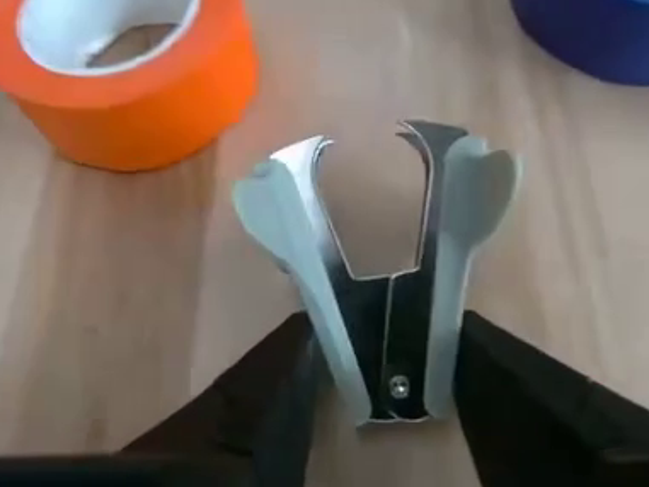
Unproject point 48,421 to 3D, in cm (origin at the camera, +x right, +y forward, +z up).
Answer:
(-5.5, 11.1, -3.6)

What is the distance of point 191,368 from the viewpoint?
11.2 cm

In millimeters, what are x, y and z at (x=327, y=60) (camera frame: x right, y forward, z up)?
(1, 142, 47)

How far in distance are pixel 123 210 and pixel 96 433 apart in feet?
0.163

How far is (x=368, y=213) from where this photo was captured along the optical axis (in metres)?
0.123

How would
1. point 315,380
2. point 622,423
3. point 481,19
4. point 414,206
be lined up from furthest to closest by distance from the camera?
point 481,19 > point 414,206 > point 315,380 > point 622,423

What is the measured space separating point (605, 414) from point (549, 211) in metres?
0.062

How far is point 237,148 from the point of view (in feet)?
0.438

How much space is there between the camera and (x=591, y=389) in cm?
7.2

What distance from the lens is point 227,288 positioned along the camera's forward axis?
0.390ft

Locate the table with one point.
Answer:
[38, 324]

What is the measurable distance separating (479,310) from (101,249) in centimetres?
8.4

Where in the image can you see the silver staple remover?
(409, 324)

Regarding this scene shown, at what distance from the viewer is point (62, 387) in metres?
0.114

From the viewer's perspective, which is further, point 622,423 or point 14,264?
point 14,264

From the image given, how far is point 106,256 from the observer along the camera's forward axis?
0.125 metres

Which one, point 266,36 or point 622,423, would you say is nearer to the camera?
point 622,423

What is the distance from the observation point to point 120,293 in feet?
0.397

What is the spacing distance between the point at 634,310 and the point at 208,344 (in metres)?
0.086
